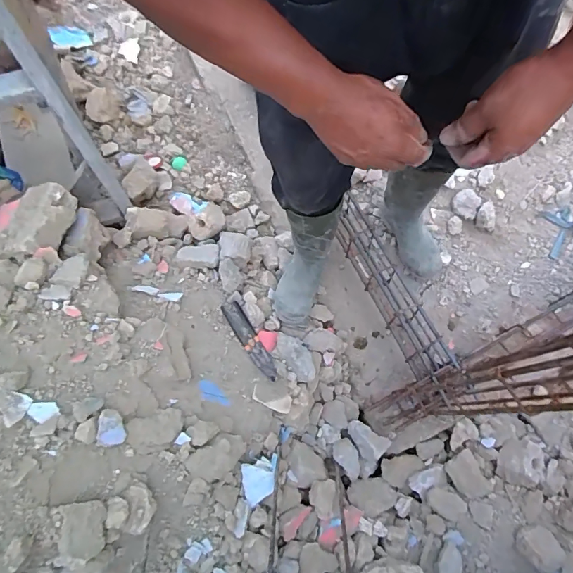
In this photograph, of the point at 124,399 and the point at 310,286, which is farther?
the point at 310,286

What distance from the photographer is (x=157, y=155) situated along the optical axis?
52.10 inches

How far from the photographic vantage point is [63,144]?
119.3 centimetres

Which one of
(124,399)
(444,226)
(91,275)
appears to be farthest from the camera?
(444,226)

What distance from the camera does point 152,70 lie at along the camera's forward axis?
1434 mm

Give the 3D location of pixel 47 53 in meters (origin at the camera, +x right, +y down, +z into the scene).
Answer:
(-0.517, -0.503, 0.892)

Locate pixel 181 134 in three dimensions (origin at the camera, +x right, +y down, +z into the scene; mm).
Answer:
(-345, -500, 1360)

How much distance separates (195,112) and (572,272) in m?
1.239

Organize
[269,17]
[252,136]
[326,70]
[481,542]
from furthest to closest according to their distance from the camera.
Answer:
1. [252,136]
2. [481,542]
3. [326,70]
4. [269,17]

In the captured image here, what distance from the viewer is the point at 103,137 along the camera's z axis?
1.318 metres

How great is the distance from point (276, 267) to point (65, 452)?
659 mm

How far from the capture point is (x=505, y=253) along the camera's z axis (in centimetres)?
114.4

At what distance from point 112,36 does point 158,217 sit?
2.804 ft

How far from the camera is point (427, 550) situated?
961mm

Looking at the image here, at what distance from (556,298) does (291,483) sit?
2.751 feet

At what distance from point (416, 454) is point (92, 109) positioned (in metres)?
1.377

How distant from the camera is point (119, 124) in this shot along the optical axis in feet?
4.427

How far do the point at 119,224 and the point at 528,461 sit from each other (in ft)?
3.908

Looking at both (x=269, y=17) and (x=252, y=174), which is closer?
(x=269, y=17)

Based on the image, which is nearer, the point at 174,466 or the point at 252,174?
the point at 174,466

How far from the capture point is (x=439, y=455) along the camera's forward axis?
1.032m

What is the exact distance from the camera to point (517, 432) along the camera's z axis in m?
1.019

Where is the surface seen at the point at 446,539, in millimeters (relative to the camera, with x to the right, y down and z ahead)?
(374, 592, 964)
